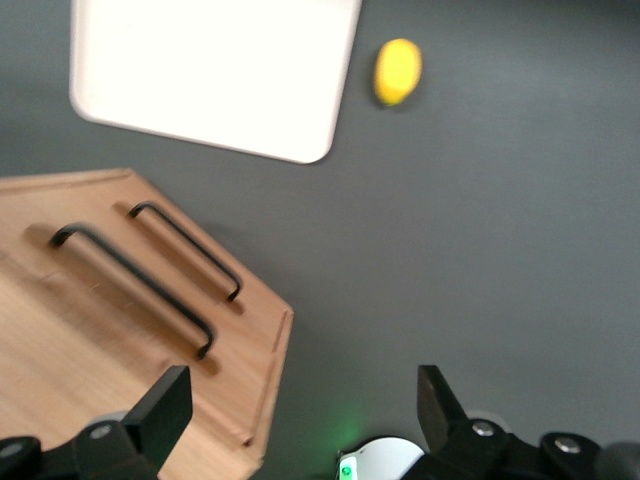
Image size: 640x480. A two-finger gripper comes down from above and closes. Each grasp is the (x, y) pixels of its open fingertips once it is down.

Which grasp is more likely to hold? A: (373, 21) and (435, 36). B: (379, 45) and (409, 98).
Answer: B

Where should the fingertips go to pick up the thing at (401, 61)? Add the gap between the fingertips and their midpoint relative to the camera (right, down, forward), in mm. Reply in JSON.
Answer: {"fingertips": [[369, 72], [420, 76]], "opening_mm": 73, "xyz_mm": [99, -234, 541]}

